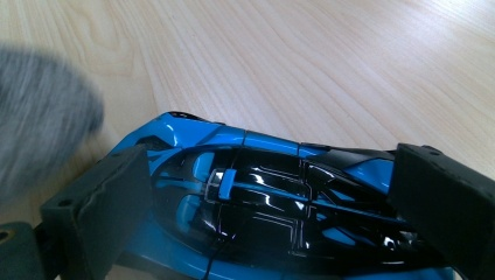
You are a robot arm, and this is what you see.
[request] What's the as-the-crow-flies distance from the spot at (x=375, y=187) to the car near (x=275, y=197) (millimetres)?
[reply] Straight line: 34 millimeters.
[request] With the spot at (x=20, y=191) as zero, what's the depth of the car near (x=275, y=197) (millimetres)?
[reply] -41 millimeters, approximately.
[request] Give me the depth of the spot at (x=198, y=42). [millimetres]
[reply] The spot at (x=198, y=42) sits about 181 millimeters away.
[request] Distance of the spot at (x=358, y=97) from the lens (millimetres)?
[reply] That's 157 millimeters.
